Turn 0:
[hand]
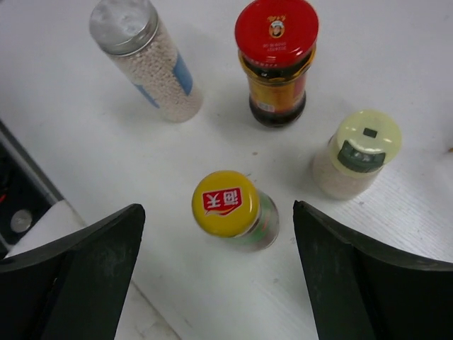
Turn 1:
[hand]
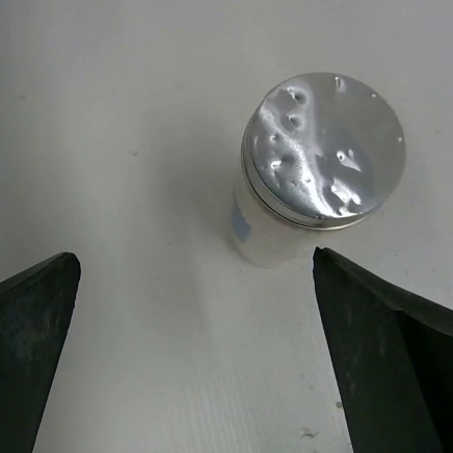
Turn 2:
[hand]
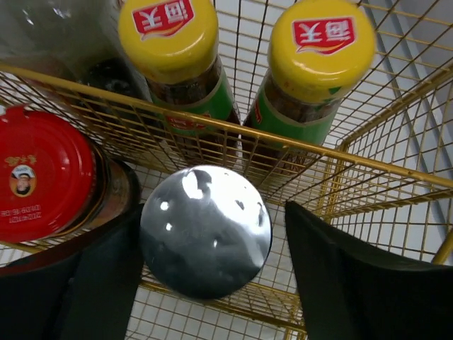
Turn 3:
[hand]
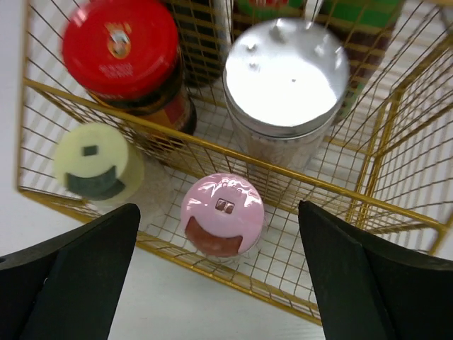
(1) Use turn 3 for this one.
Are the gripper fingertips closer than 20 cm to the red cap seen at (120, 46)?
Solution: yes
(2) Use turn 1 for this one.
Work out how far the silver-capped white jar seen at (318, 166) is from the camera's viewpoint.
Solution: Maybe 14.3 cm.
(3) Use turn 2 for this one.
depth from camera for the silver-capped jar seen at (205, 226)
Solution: Roughly 11.3 cm from the viewpoint.
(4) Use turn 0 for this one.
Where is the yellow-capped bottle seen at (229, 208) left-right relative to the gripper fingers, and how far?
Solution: 0.6 cm right to line up with the yellow-capped bottle seen at (229, 208).
